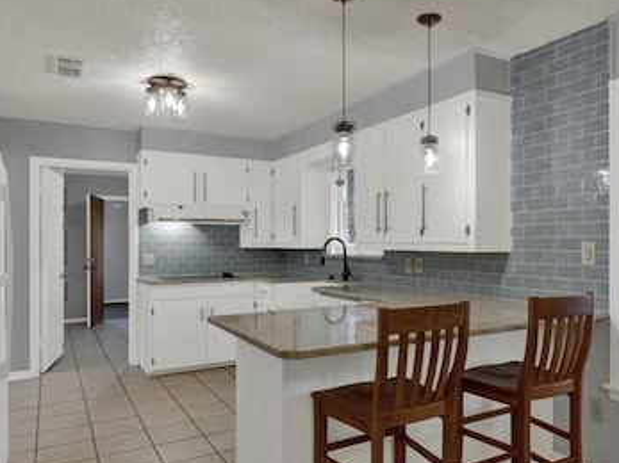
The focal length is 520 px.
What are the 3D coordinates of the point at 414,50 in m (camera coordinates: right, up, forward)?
(0.65, 1.10, 3.15)

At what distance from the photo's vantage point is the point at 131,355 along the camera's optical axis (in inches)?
220

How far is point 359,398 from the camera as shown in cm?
201

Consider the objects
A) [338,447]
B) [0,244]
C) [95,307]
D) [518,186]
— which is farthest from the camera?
[95,307]

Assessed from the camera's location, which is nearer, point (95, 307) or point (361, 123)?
point (361, 123)

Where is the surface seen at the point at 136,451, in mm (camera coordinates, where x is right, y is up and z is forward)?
(-1061, -1371, 3314)

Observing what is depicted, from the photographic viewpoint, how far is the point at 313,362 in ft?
7.20

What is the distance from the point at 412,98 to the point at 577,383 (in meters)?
2.21

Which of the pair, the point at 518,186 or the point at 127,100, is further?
the point at 127,100

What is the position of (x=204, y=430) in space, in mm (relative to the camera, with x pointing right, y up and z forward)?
(-711, -1373, 3636)

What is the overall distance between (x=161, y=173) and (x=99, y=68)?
5.83 ft

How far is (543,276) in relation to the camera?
9.83 ft

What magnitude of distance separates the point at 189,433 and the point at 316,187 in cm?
258

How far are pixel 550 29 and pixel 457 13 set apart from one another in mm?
588

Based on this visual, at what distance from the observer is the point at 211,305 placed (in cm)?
529

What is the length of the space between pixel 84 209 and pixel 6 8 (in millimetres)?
6408

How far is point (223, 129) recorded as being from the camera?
5.40 meters

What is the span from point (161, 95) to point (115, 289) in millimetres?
6990

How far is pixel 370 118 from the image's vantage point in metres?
4.12

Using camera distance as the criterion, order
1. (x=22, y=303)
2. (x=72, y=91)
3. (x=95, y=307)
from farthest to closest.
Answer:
(x=95, y=307)
(x=22, y=303)
(x=72, y=91)

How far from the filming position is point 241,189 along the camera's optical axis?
5.71 meters

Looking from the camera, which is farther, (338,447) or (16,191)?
(16,191)

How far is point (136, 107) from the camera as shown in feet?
15.2
